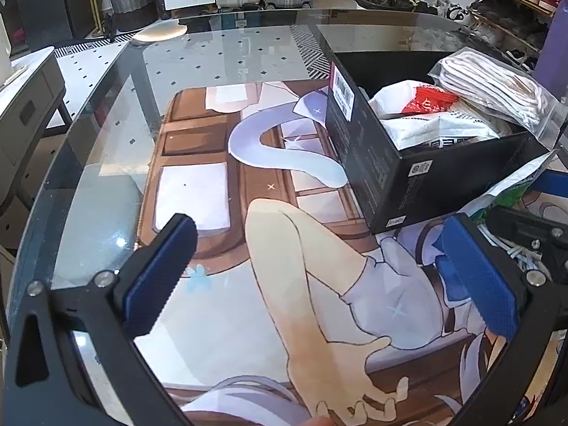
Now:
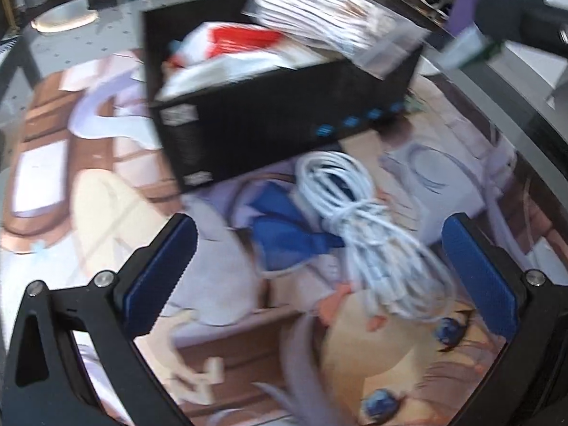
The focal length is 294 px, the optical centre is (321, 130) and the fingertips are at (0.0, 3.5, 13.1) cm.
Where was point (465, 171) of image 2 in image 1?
out of view
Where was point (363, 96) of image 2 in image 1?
[523, 160]
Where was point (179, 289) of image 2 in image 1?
[373, 319]
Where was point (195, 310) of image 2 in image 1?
[389, 337]
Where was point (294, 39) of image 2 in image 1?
[472, 105]
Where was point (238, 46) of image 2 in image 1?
[432, 107]
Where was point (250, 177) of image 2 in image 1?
[432, 222]
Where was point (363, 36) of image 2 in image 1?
[535, 112]
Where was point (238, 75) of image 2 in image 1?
[450, 136]
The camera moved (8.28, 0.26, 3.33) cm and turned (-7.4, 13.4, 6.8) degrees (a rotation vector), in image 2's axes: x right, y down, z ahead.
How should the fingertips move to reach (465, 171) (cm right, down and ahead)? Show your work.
Match in image 1: out of view, so can't triangulate
Depth ~ 21.3 cm
Right of the camera ~ 11.6 cm
Down from the camera ~ 3.3 cm
Offset = (right, down, depth) - fingertips = (11.6, 3.3, 21.3) - (0.0, 3.5, 13.1) = (11.6, -0.2, 8.2) cm
If I closed now, would that point be between the fingertips? no
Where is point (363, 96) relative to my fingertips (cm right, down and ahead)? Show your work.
Match in image 1: (523, 160)
Lens distortion: too large to triangulate
Depth ~ 18.8 cm
Right of the camera = (x - centre x) * depth / focal length = (363 - 321) * 18.8 / 294 = 2.7 cm
Down from the camera = (y - centre y) * depth / focal length = (96 - 130) * 18.8 / 294 = -2.2 cm
Offset = (right, down, depth) - fingertips = (2.7, -2.2, 18.8) - (0.0, 3.5, 13.1) = (2.7, -5.7, 5.7) cm
If I closed now, would that point be between the fingertips? no
